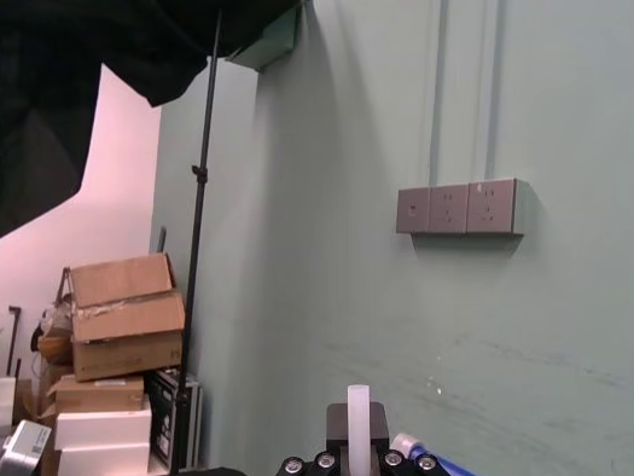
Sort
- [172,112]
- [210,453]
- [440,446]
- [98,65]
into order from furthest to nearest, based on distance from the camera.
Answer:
[172,112], [210,453], [98,65], [440,446]

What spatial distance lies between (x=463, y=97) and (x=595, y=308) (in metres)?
0.44

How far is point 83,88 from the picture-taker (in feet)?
4.03

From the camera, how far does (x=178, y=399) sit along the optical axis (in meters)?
1.24

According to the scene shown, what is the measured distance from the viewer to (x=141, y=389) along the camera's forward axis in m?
1.69

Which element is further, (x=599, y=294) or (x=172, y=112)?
(x=172, y=112)

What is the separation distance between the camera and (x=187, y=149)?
86.15 inches

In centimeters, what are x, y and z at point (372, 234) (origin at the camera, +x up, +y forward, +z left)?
(0.6, 105.0, -12.3)

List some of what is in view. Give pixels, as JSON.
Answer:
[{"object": "stirring rod", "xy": [358, 435]}]

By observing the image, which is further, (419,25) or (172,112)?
(172,112)

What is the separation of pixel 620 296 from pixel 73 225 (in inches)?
95.68

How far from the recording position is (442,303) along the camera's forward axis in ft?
2.85

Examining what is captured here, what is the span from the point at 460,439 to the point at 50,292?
2225 millimetres

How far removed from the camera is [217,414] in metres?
1.66

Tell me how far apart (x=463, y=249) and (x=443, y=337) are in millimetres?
165

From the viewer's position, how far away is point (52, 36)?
113.3 cm

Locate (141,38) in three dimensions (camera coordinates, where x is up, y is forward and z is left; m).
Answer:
(0.464, 1.114, 0.406)

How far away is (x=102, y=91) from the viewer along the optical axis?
2446 millimetres
